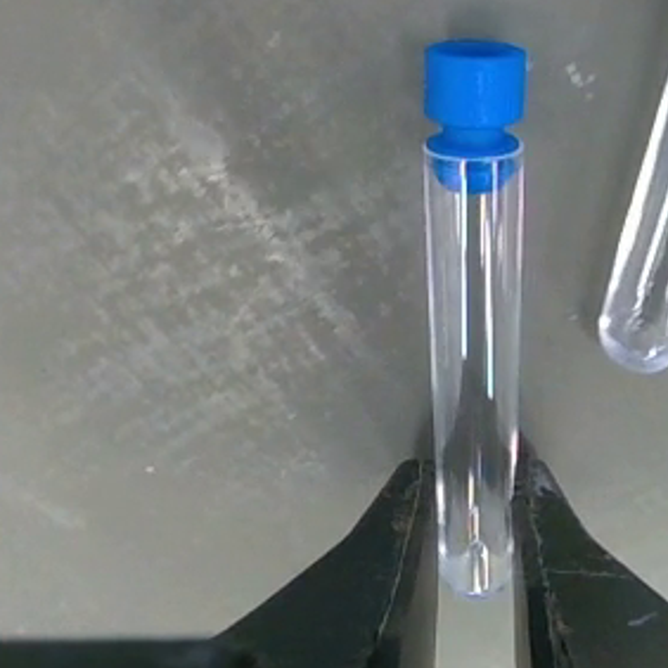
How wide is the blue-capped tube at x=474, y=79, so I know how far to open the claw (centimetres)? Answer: 1.3 cm
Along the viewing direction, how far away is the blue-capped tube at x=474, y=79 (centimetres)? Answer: 10.9 cm
